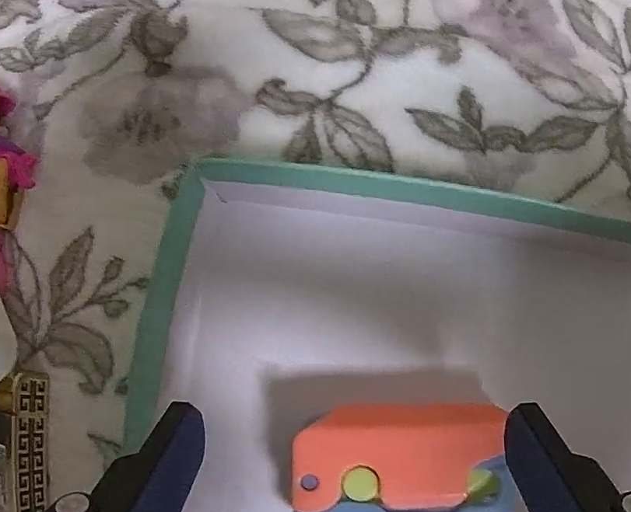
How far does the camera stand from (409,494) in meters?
0.126

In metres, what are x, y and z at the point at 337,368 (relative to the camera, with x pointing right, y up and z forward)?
(0.007, -0.038, 0.157)

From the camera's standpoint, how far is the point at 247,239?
17.0 cm

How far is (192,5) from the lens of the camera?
20.0 centimetres

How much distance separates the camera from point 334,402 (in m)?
0.154

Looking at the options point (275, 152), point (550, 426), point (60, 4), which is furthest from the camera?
point (60, 4)

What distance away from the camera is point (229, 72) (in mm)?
189

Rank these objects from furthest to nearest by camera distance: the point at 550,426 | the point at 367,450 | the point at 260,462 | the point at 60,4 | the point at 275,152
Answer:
1. the point at 60,4
2. the point at 275,152
3. the point at 260,462
4. the point at 367,450
5. the point at 550,426

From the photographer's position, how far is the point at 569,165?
175 millimetres

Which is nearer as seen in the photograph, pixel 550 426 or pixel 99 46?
pixel 550 426

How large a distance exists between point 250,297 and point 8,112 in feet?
0.524

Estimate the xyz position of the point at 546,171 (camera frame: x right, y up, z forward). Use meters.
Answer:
(0.092, 0.035, 0.175)

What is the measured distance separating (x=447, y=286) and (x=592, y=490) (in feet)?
0.323

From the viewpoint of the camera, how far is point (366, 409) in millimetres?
138

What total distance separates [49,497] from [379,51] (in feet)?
0.748

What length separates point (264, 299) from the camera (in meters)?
0.164

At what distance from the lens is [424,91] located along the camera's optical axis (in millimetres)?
184

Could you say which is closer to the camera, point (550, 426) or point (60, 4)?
point (550, 426)

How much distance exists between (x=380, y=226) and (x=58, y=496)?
0.164 meters

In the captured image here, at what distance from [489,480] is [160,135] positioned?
17.5cm

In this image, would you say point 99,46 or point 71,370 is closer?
point 71,370

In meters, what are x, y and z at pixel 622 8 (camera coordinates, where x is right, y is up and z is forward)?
(0.161, 0.138, 0.194)

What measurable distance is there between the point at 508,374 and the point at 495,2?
17.1 cm
